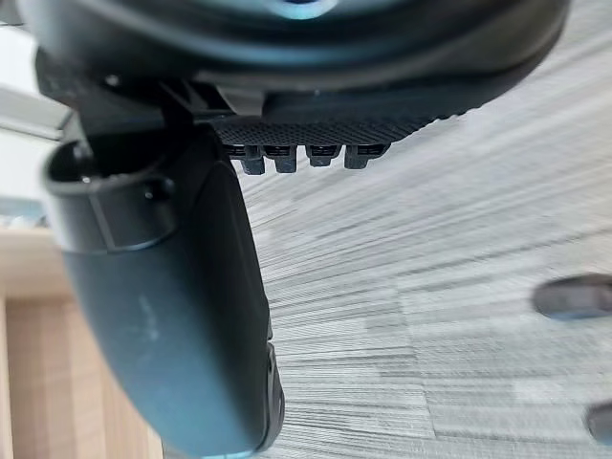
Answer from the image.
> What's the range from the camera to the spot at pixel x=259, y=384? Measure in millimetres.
About 77 millimetres from the camera.
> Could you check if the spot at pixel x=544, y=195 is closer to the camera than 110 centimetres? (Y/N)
Y
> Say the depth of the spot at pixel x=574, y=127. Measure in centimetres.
Approximately 47.2 centimetres.
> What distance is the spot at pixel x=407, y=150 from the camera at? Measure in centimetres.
Around 63.4 centimetres.
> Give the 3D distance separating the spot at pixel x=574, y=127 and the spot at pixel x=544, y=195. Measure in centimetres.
Around 11.7 centimetres, point to point.
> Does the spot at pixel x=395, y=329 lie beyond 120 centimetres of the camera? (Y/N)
N
